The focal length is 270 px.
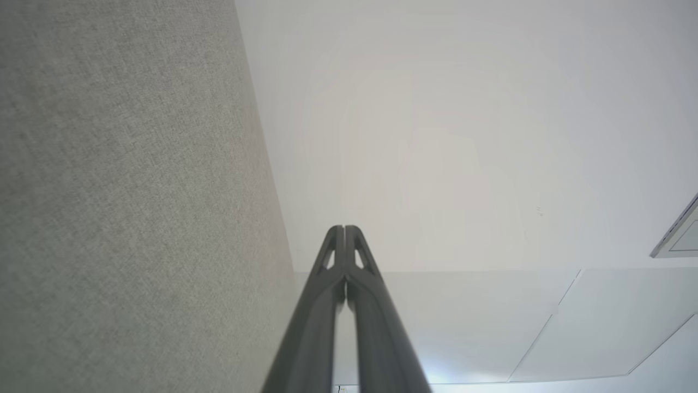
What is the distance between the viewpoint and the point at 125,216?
0.151m

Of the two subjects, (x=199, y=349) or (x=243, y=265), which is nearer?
(x=199, y=349)

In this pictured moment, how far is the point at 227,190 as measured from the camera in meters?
0.262

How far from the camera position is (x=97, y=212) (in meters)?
0.135

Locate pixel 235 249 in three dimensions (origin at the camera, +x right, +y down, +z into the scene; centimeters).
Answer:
(-11.4, 6.2, 27.5)

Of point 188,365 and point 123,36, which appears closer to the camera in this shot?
point 123,36

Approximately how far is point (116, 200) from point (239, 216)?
0.144m

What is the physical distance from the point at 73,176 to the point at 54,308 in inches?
2.42

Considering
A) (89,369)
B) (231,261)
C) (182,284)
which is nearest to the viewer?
(89,369)

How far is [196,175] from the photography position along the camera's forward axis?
214 mm

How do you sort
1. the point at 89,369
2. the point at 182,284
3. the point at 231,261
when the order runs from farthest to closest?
the point at 231,261 > the point at 182,284 > the point at 89,369

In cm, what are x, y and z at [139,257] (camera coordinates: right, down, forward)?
(-12.6, 4.2, 16.0)

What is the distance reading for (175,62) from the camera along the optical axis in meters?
0.193

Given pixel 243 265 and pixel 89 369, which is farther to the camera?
pixel 243 265

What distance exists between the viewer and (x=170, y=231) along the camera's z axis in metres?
0.185

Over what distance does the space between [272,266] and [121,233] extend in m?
0.251

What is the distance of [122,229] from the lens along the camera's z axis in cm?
14.9

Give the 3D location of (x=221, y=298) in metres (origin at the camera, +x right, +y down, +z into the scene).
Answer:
(-0.116, 0.102, 0.247)

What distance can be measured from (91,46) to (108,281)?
4.86 inches

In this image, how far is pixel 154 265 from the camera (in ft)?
0.561

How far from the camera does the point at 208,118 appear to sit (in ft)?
0.764

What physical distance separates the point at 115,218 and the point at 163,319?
0.261ft

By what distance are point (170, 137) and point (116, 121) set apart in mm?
42
